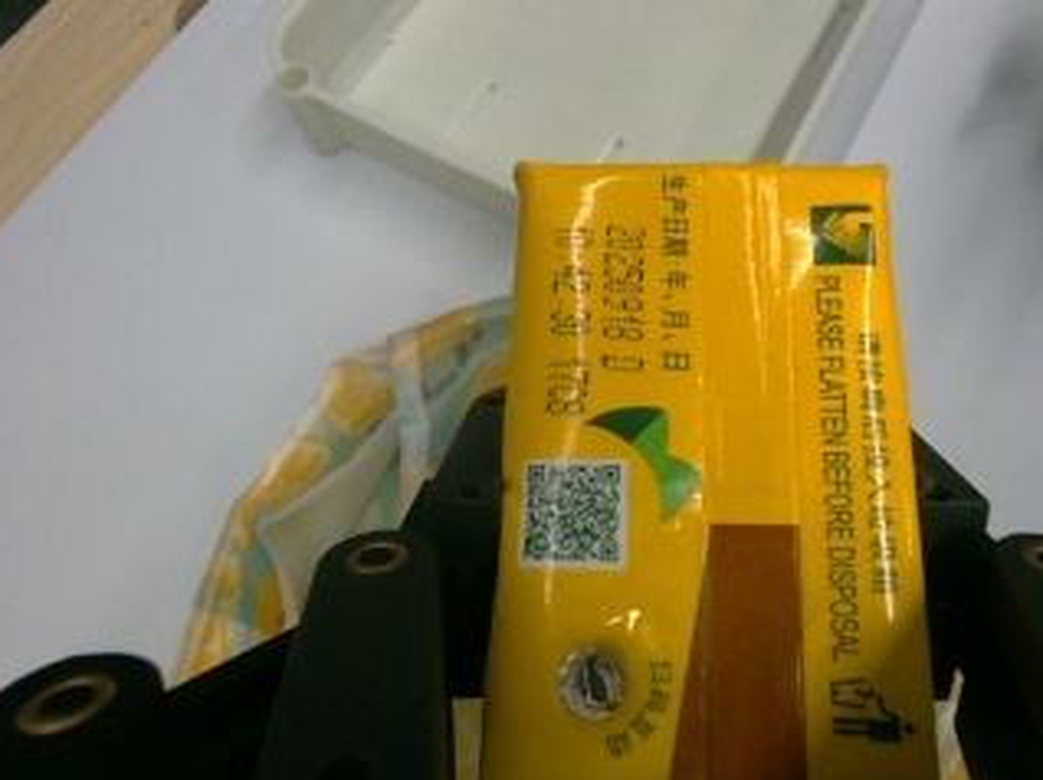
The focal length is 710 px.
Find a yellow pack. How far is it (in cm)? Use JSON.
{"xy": [710, 647], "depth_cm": 7.3}
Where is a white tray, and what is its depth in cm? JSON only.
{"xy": [454, 86], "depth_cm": 31.2}
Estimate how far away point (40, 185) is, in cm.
30.1
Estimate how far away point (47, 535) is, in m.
0.253
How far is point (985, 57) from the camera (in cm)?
31.4
